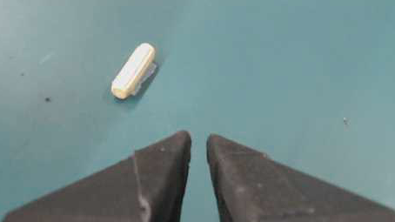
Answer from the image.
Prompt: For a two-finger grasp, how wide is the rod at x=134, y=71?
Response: 1.1 centimeters

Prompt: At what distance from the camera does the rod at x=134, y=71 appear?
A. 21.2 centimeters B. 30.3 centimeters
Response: A

